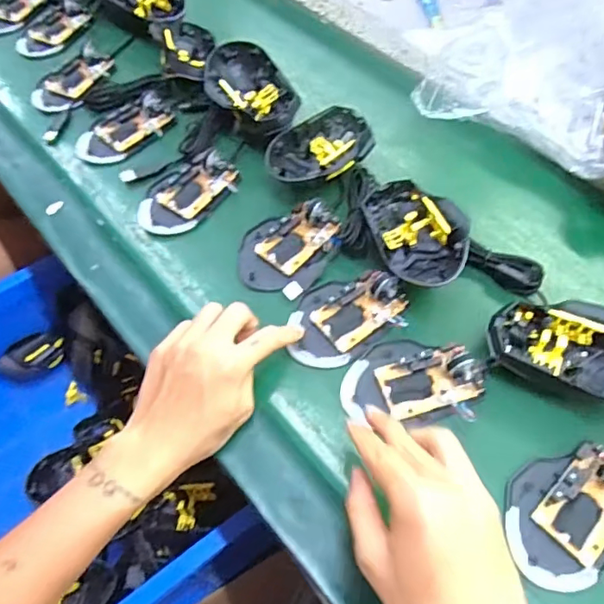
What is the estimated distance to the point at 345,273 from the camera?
48.3 centimetres

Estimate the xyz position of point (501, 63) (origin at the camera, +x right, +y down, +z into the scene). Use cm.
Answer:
(23.0, -27.5, 60.5)

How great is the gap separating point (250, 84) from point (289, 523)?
442 millimetres

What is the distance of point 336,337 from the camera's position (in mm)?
435

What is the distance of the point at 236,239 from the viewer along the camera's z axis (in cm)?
50.2

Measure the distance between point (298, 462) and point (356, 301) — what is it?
0.144 metres

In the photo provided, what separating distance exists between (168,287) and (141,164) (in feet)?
0.521

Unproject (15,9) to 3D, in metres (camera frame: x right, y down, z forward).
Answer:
(-0.379, -0.387, 0.694)

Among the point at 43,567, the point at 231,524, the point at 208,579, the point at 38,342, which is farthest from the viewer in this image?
the point at 38,342

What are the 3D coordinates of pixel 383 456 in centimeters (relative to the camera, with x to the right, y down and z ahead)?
(4.9, 9.4, 31.7)

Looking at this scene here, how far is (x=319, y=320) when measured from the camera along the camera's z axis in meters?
0.442

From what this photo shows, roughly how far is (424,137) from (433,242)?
0.177 metres

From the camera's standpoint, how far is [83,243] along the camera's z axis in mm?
500

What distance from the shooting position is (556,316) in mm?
411

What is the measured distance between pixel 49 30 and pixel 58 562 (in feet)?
2.105

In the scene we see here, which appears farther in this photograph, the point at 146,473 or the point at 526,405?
the point at 526,405

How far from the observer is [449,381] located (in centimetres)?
41.3

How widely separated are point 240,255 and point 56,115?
294mm

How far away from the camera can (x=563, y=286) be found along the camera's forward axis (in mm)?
466

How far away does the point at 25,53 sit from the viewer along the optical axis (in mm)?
656

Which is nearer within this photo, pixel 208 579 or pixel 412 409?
pixel 412 409

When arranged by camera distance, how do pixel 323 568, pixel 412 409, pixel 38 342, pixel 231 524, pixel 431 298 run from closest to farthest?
pixel 323 568, pixel 412 409, pixel 431 298, pixel 231 524, pixel 38 342

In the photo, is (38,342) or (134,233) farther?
(38,342)
